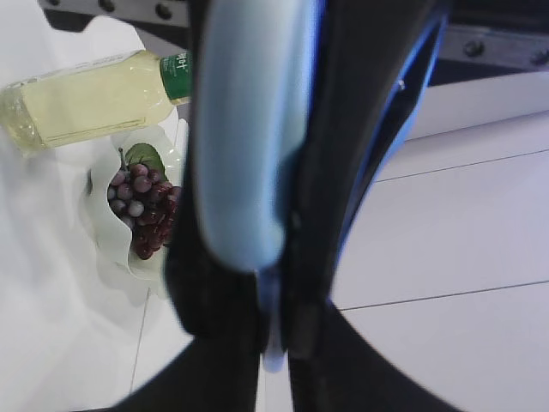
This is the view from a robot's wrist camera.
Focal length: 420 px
Question: Q: distance between the surface at (437, 142) and the surface at (429, 145) (cm)?
Answer: 2.8 cm or so.

Question: Which is the more distant of the surface at (429, 145) and the surface at (129, 58)?
Answer: The surface at (429, 145) is more distant.

Question: Range to the surface at (437, 142) (cm)?
Answer: Roughly 138.0 cm.

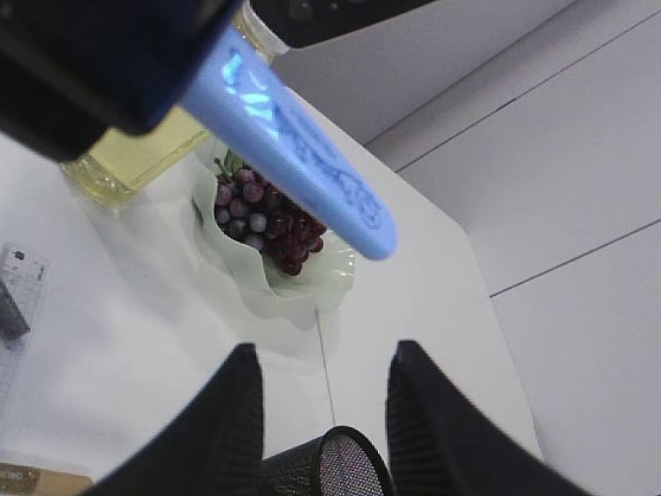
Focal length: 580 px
Question: Q: distance between the surface at (368, 75) and the surface at (341, 109) (cm)?
Answer: 11.9 cm or so.

Question: Which is the more distant of the surface at (496, 278) and the surface at (368, 75)?
Answer: The surface at (368, 75) is more distant.

Question: Range to the surface at (193, 153) (cm)?
Answer: Roughly 58.1 cm.

